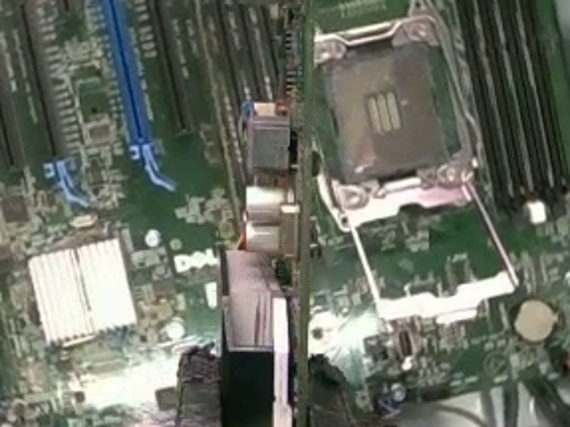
### Work out how far the spot at (90, 334) is from the camera's viewpoint. Measure in inches. Reply in plain English.
Relative to the camera, the spot at (90, 334) sits at a depth of 14.7 inches.

### Give me the depth of the spot at (0, 253). Measure in inches. Reply in plain English.
The z-distance from the camera to the spot at (0, 253) is 14.5 inches.

### what depth is the spot at (30, 243) at
Measure in inches. Reply in plain English.
The camera's distance to the spot at (30, 243) comes out to 14.5 inches.

### Guess how far the spot at (215, 108) is from the lens. Measure in inches. Reply in plain English.
The distance between the lens and the spot at (215, 108) is 14.5 inches.

### Tell me how far into the scene the spot at (153, 368) sits, measured from the camera. Measure in inches. Reply in plain English.
In camera coordinates, the spot at (153, 368) has a depth of 15.0 inches.

### Let me know the depth of the spot at (96, 245). Measure in inches. Reply in plain English.
From the look of it, the spot at (96, 245) is 14.3 inches from the camera.

